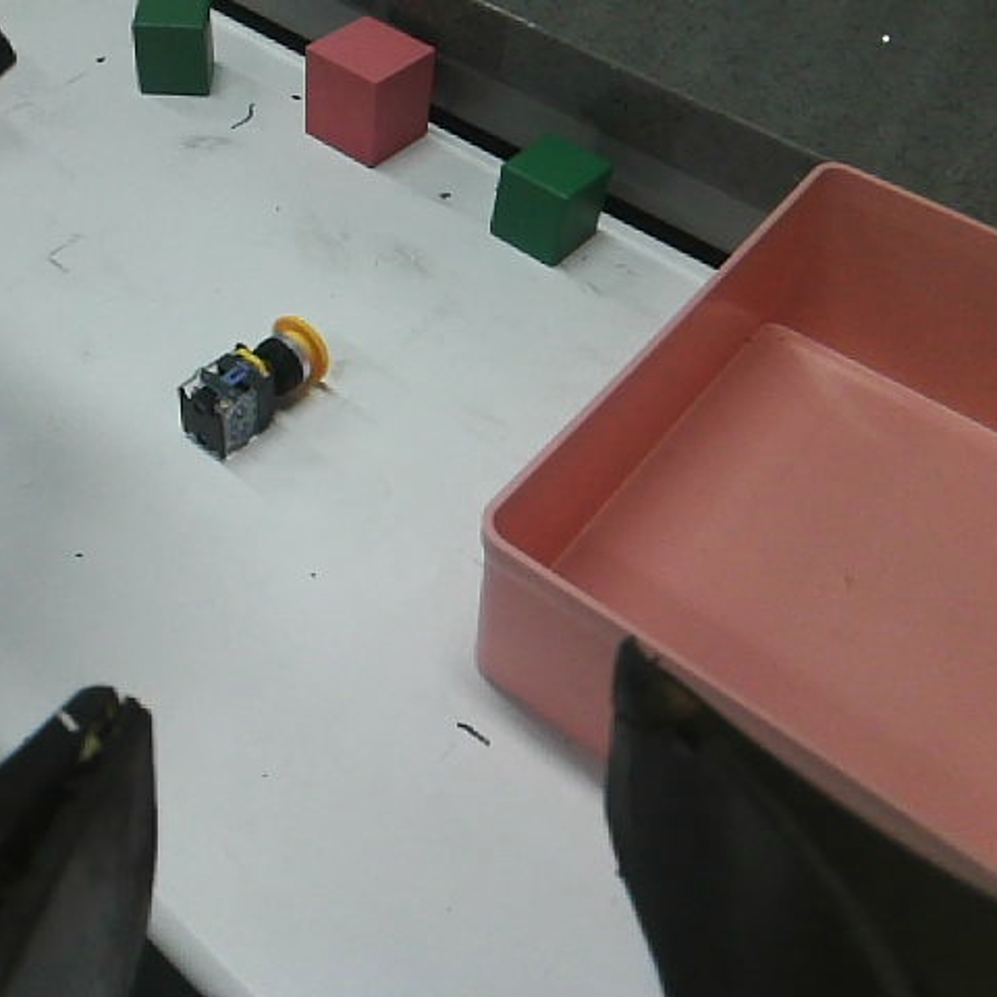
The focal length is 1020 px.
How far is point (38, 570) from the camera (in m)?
0.46
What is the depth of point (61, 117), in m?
0.69
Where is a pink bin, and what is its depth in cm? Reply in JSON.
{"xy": [784, 503], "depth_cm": 50.4}
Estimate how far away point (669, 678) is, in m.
0.11
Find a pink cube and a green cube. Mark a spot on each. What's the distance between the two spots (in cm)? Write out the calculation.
Pink cube: pixel (368, 71), depth ≈ 63.3 cm
Green cube: pixel (553, 185), depth ≈ 58.7 cm
Difference across the image ≈ 13.4 cm
Depth difference = 63.3 - 58.7 = 4.6 cm
Total distance = sqrt(difference across the image^2 + depth difference^2) = sqrt(13.4^2 + 4.6^2) = 14.2 cm
